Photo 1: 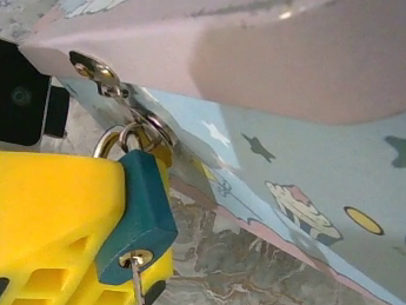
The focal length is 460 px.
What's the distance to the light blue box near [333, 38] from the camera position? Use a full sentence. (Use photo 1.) The camera is separated from the light blue box near [333, 38] by 1.8in.
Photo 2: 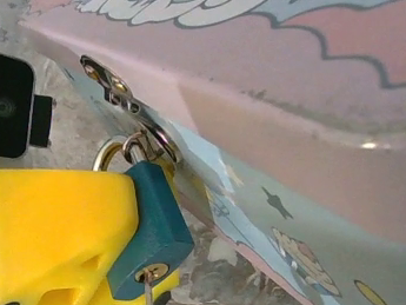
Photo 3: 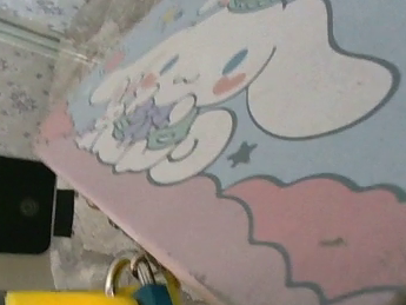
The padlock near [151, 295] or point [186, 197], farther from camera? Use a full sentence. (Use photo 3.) Seen from the camera, of the padlock near [151, 295] and point [186, 197] the further one is the padlock near [151, 295].
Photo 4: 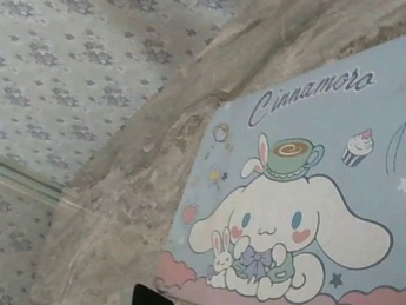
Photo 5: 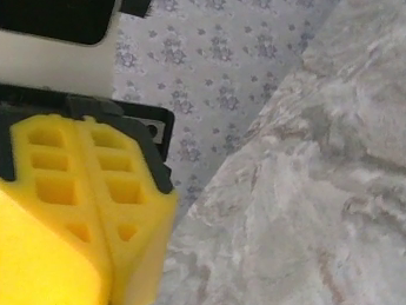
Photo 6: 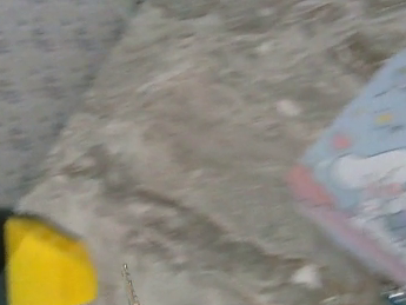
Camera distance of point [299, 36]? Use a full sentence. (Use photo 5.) From the lens, point [299, 36] is about 34.2in away.
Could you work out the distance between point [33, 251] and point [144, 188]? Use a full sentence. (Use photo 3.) The actual distance between point [33, 251] and point [144, 188] is close to 4.7in.
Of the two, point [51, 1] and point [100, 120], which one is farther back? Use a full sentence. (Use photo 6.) Of point [51, 1] and point [100, 120], the one with the larger depth is point [51, 1].
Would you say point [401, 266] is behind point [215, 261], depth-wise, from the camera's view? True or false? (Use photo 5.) False.
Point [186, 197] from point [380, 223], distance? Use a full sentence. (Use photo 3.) Point [380, 223] lies at a distance from point [186, 197] of about 1.4in.
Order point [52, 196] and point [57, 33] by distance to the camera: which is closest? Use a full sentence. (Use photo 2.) Of the two, point [52, 196] and point [57, 33], the one nearest the camera is point [52, 196].
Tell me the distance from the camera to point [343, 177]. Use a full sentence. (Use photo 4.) The distance between the lens and point [343, 177] is 7.6in.
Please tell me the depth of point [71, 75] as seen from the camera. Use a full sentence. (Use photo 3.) The picture puts point [71, 75] at a depth of 26.0in.
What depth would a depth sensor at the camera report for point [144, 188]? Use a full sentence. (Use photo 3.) The distance between the lens and point [144, 188] is 3.7in.
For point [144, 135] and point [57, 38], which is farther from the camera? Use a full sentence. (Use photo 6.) Of the pair point [144, 135] and point [57, 38], the one farther out is point [57, 38].
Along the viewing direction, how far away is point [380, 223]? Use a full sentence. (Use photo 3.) Looking through the camera, point [380, 223] is about 2.1in away.
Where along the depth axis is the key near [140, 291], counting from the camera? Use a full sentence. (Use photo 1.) Looking through the camera, the key near [140, 291] is about 4.2in away.
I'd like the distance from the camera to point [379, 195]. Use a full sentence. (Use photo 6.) The picture puts point [379, 195] at a depth of 10.7in.
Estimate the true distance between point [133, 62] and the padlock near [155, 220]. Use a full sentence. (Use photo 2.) Taking depth into account, point [133, 62] and the padlock near [155, 220] are 1.4in apart.
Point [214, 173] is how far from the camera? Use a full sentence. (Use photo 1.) The depth at point [214, 173] is 4.5in.
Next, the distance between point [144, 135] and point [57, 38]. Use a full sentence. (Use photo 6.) A string stretched from point [144, 135] to point [57, 38] would measure 14.0in.
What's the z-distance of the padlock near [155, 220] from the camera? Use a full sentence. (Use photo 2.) As far as I can tell, the padlock near [155, 220] is 4.0in from the camera.
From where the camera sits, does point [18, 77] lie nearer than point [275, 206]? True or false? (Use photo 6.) False.
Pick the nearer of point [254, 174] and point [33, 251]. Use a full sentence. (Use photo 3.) Between point [254, 174] and point [33, 251], the lens is nearest to point [254, 174].
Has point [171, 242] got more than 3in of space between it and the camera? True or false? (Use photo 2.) True.
